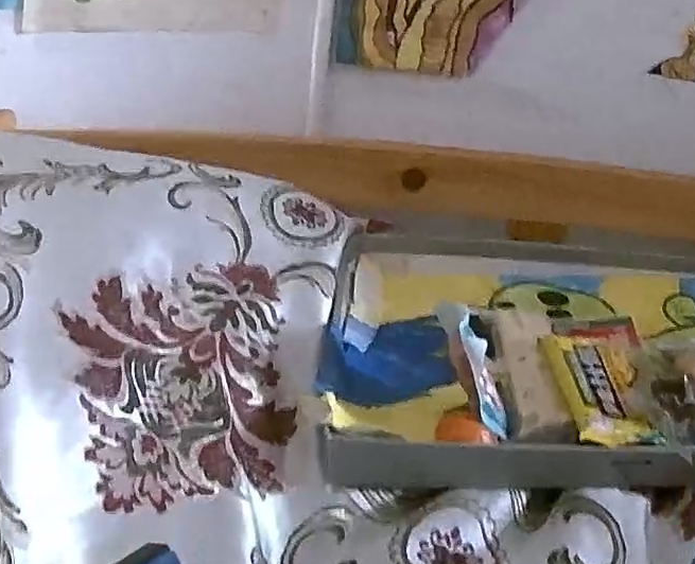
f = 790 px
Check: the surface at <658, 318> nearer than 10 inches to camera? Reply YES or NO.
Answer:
NO
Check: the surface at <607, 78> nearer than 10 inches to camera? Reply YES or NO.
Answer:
NO
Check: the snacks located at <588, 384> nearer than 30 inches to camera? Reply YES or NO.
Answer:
YES
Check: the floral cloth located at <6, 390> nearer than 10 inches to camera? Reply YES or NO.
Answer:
NO
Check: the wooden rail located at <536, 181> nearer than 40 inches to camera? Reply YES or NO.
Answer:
YES
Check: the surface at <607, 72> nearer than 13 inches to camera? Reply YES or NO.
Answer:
NO
